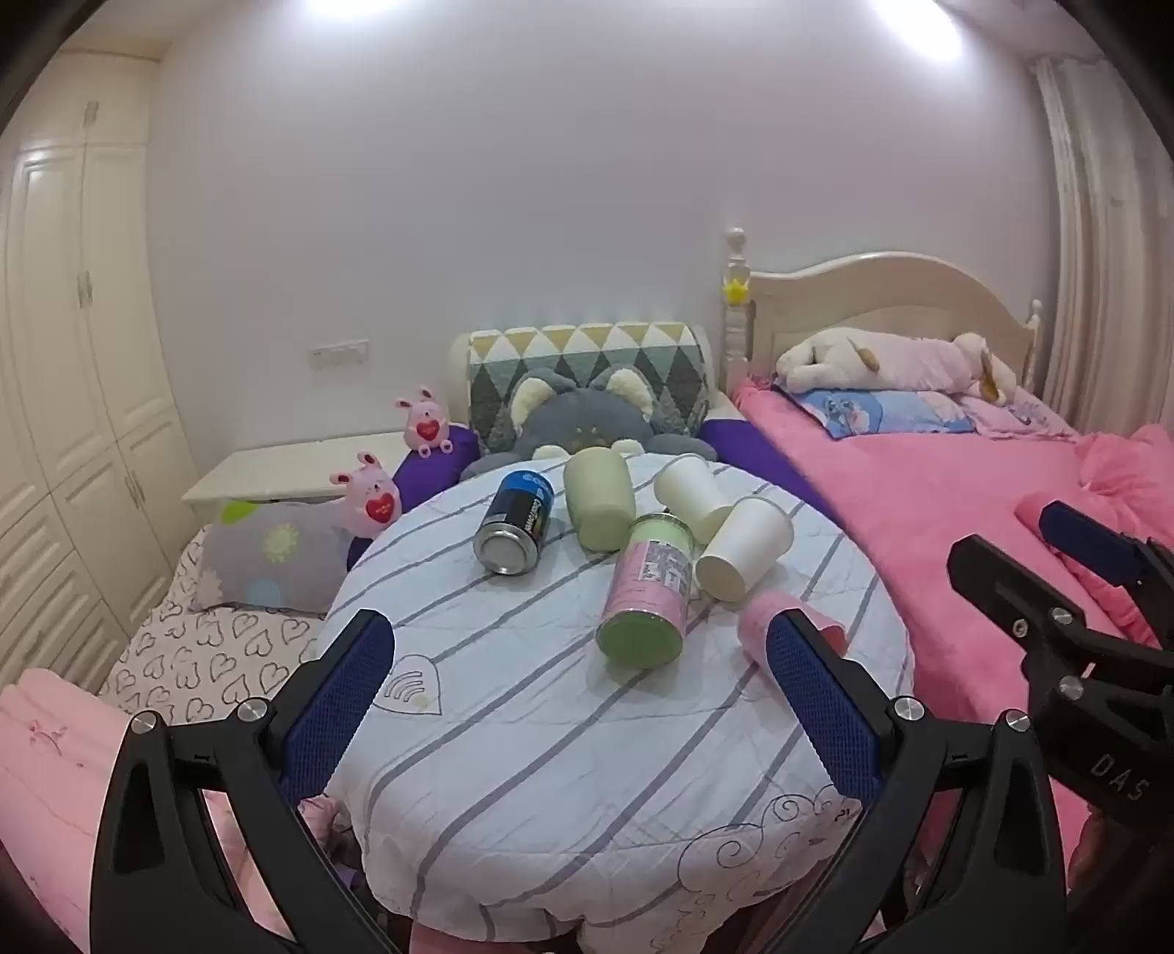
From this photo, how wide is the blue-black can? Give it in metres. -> roughly 0.060 m
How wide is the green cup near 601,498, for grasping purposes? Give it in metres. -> I'd put it at 0.070 m.
